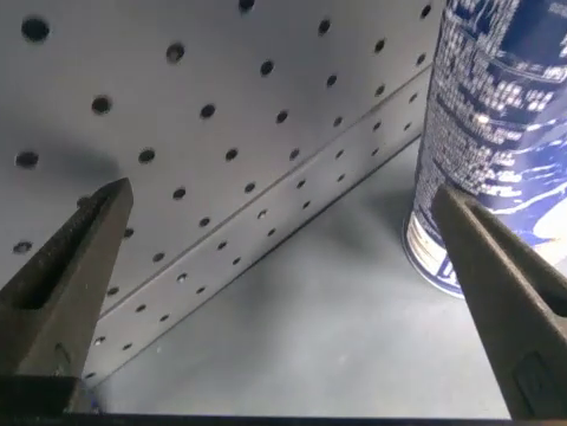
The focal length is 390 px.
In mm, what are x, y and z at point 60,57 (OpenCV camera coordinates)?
(-51, -36, 85)

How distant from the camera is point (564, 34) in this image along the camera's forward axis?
75 millimetres

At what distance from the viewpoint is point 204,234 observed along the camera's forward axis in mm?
171

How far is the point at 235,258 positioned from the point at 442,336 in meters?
0.11

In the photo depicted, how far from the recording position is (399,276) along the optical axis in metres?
0.20

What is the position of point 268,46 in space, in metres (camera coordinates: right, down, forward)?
(-0.005, -0.052, 0.120)

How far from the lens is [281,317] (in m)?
0.20

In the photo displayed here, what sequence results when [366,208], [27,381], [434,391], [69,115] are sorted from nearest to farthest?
[27,381] → [69,115] → [434,391] → [366,208]

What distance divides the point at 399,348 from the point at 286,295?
61mm

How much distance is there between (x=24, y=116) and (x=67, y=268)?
0.04m

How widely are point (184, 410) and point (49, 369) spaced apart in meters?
0.14

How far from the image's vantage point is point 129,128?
0.11 m

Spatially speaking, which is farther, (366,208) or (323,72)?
(366,208)

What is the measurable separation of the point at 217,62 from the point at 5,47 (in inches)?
2.14

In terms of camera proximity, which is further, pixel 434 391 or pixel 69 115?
pixel 434 391

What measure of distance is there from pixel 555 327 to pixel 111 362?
0.19m

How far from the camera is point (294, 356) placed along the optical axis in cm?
19.4

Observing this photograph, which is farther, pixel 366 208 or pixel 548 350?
pixel 366 208

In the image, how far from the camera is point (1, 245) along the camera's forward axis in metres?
0.11

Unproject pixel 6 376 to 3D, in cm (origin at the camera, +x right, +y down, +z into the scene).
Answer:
(-4.6, 2.7, 5.9)

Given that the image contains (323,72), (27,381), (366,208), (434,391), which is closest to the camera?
(27,381)

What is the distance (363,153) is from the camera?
0.20m

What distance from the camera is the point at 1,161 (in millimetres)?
92
